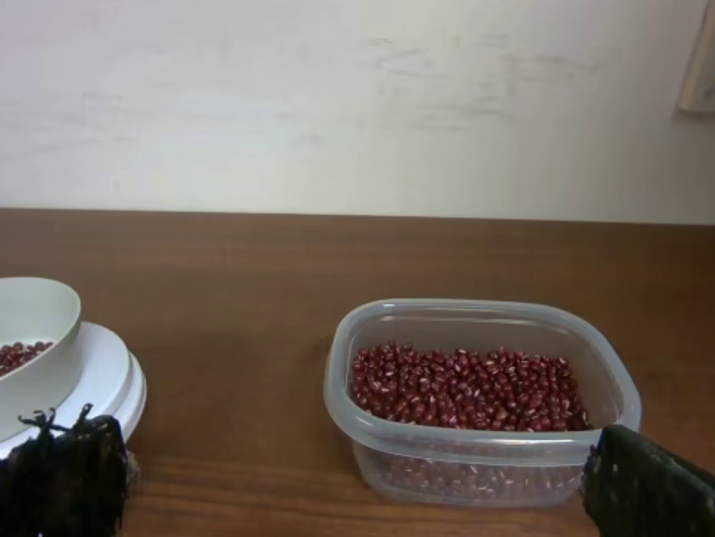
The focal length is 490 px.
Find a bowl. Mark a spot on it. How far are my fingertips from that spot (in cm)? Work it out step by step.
Where the fingertips would meet: at (362, 445), depth ≈ 9.5 cm
Bowl: at (452, 467), depth ≈ 23.7 cm
Ahead = object depth − fingertip depth = 23.7 − 9.5 = 14.2 cm
Right of the fingertips ≈ 4.4 cm
Down from the fingertips ≈ 6.3 cm
Straight-line distance = √(ahead² + right² + down²) = √(14.2² + 4.4² + 6.3²) = 16.1 cm
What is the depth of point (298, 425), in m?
0.32
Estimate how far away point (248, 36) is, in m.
0.54
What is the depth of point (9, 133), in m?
0.60
